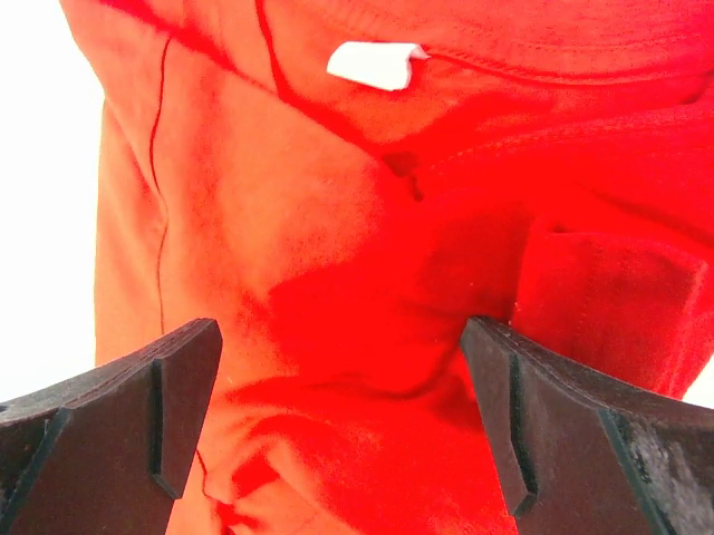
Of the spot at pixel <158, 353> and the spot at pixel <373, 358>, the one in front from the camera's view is the spot at pixel <158, 353>.
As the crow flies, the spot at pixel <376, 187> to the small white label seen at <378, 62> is four centimetres.
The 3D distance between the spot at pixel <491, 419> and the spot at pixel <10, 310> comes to thirty centimetres.
